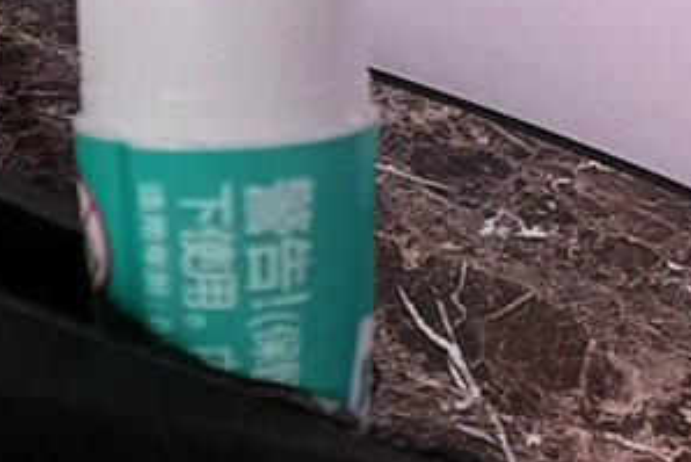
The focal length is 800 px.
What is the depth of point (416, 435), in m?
0.387
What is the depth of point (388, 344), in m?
0.422
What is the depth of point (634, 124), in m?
0.507
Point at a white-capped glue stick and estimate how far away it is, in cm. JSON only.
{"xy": [228, 117], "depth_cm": 5.2}
